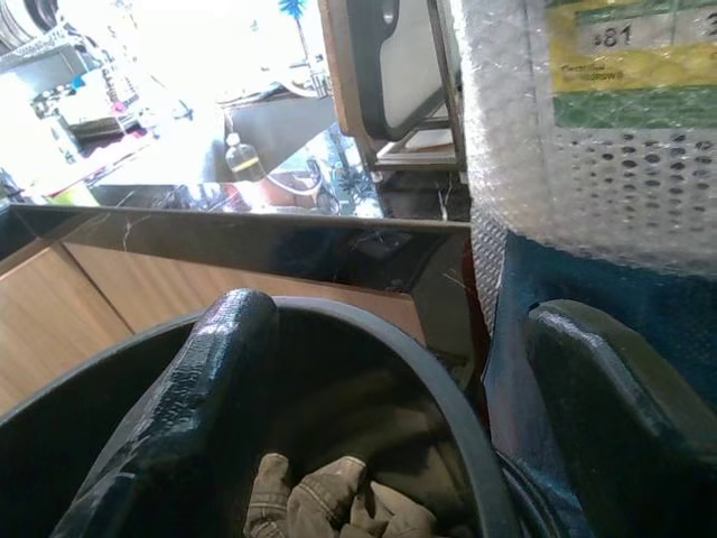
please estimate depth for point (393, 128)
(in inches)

15.8

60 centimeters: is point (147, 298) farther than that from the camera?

Yep.

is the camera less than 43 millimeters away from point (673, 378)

Nope.

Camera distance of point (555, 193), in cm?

20.9

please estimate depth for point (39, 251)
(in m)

1.048

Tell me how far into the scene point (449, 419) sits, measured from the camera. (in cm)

14.6

